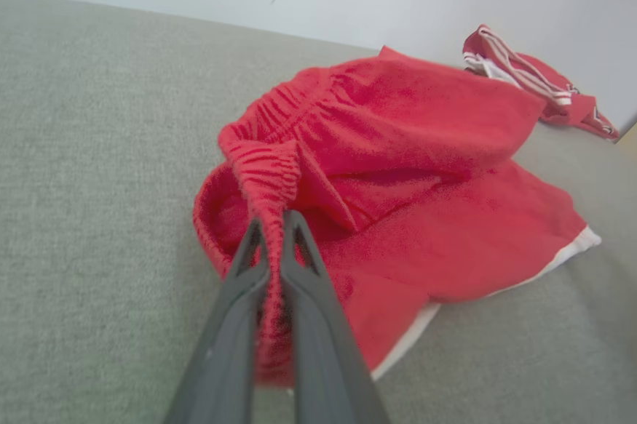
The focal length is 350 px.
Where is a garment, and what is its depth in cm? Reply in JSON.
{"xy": [511, 67], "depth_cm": 46.0}
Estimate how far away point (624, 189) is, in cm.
36.2
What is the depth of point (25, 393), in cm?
11.4
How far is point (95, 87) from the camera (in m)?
0.221
